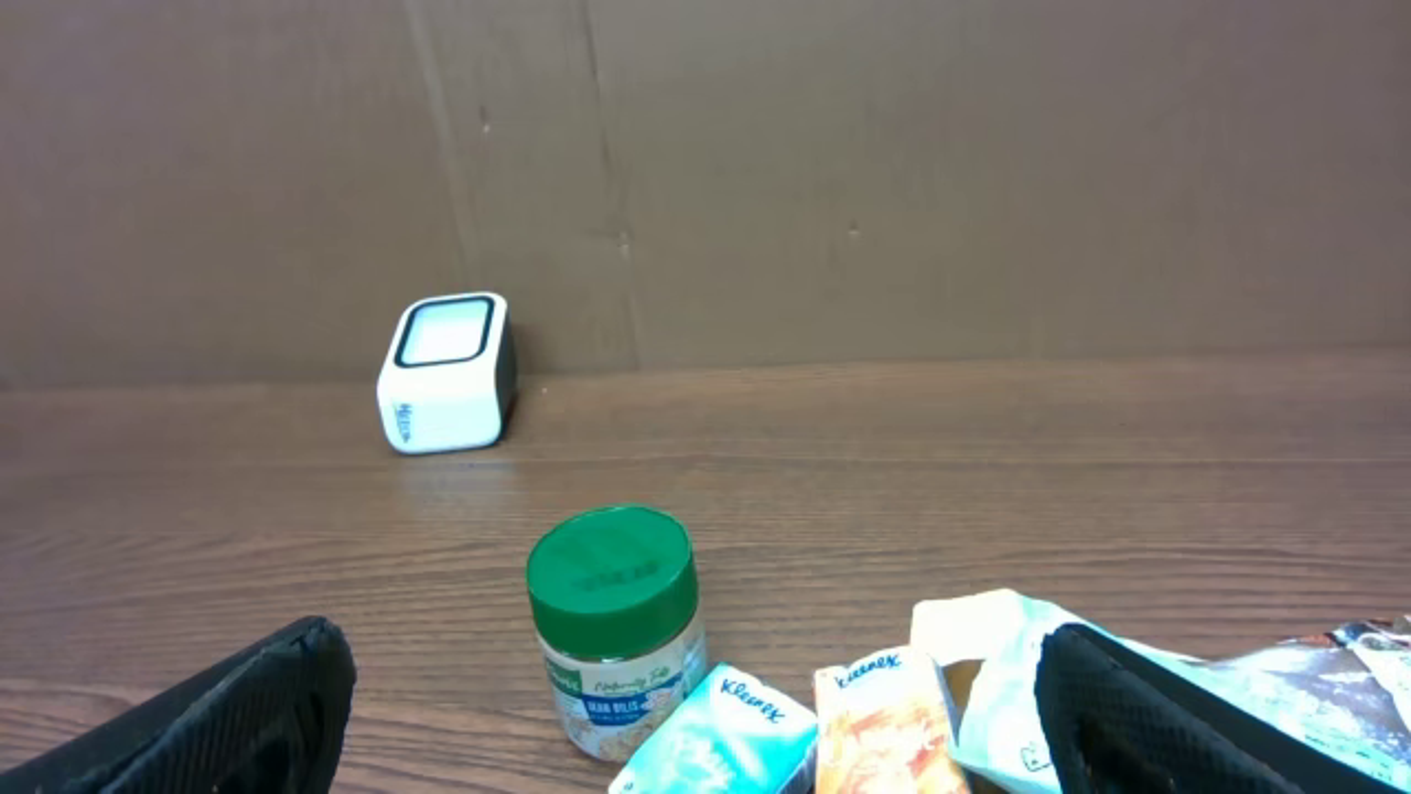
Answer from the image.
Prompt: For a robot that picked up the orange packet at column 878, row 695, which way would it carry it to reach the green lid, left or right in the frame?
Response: Left.

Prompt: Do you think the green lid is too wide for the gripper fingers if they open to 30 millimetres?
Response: Yes.

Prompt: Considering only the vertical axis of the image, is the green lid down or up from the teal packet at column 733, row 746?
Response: Up.

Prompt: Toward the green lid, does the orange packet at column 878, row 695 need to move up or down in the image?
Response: Up.

